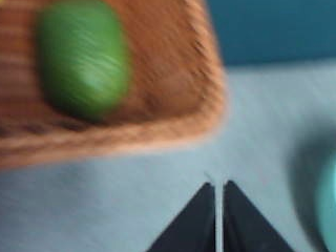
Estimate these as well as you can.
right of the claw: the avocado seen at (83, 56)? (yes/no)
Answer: No.
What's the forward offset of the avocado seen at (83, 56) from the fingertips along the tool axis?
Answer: 6.1 inches.
